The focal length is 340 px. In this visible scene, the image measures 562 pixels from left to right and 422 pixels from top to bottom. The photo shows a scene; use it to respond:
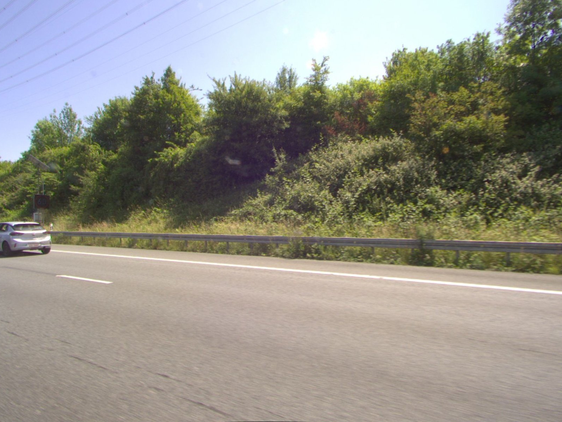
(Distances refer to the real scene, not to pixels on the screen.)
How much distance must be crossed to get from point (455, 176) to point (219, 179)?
1498 cm

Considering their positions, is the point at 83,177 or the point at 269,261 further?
the point at 83,177

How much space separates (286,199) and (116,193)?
1605 cm

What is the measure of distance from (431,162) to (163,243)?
14336 mm

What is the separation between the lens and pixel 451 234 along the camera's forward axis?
1191cm

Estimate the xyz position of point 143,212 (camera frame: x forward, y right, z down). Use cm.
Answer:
(2433, -990, 11)

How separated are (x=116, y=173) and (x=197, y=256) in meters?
16.7

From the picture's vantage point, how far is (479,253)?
11115mm

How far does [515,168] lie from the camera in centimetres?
1429

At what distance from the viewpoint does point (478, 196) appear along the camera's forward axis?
14.8 meters

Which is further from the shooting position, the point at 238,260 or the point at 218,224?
the point at 218,224

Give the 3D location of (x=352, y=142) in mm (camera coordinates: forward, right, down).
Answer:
(20630, 4177, -3853)

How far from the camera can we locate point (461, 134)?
57.6 ft

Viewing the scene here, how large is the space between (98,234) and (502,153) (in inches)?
861

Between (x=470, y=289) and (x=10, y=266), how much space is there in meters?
13.1

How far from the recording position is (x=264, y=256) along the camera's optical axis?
14.1 meters

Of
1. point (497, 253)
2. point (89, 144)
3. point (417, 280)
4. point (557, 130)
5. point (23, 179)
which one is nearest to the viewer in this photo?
point (417, 280)

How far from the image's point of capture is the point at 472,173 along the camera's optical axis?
52.0 feet

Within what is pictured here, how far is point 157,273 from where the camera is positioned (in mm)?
9414

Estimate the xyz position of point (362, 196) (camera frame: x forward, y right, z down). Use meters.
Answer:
(16.73, 3.89, -0.68)

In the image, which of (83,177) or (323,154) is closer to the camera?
(323,154)

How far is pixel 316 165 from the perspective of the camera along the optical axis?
1866cm

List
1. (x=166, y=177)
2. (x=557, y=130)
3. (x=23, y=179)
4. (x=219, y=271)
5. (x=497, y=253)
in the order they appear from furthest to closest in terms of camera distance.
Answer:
1. (x=23, y=179)
2. (x=166, y=177)
3. (x=557, y=130)
4. (x=497, y=253)
5. (x=219, y=271)
